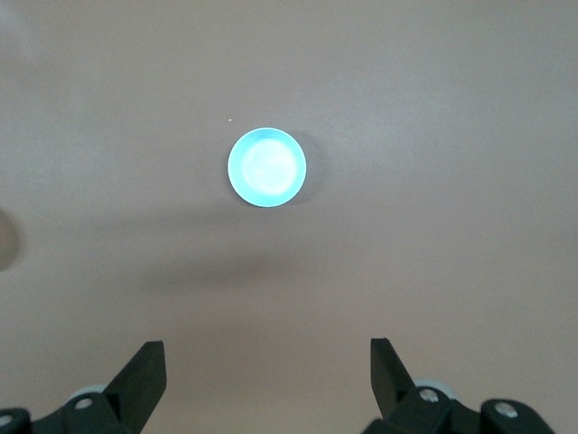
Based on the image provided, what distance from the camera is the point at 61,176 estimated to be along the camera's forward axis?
0.59m

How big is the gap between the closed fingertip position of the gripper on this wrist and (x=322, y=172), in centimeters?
43.7

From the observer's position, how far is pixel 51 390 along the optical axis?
25.61 inches

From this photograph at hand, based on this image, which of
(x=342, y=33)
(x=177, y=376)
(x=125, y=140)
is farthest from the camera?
(x=177, y=376)

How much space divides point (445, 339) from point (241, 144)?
18.99 inches

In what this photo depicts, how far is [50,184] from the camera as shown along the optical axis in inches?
23.35

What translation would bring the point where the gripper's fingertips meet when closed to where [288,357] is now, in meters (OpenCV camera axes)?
(0.006, 0.189, 0.459)

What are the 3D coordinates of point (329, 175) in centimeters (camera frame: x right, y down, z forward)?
(6.2, -7.0, 57.4)

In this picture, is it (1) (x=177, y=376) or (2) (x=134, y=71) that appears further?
(1) (x=177, y=376)

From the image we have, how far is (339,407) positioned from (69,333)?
0.51 m

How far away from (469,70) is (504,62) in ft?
0.18

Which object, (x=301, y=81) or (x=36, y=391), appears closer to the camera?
(x=301, y=81)

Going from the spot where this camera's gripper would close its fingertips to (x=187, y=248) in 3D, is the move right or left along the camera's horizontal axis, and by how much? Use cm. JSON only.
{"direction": "left", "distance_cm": 16.8}

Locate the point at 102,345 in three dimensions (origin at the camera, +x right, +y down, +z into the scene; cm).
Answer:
(-34.5, 23.3, 63.4)

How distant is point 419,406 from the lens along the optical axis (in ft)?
0.33

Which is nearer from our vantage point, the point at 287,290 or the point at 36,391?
the point at 287,290

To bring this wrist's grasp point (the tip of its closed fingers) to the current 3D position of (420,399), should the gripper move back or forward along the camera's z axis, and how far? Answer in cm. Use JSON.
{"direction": "back", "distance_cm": 6.2}

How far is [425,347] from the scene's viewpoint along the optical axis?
2.003ft

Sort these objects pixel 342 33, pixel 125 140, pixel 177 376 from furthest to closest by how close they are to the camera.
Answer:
pixel 177 376 > pixel 125 140 > pixel 342 33

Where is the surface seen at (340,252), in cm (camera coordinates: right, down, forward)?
(8.2, 5.8, 59.2)

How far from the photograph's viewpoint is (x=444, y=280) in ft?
1.94

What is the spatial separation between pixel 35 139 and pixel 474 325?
814mm

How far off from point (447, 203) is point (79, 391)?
0.74m

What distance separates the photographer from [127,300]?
619 mm

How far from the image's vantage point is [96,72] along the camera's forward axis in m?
0.56

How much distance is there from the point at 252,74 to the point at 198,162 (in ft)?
0.55

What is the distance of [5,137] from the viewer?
0.58 metres
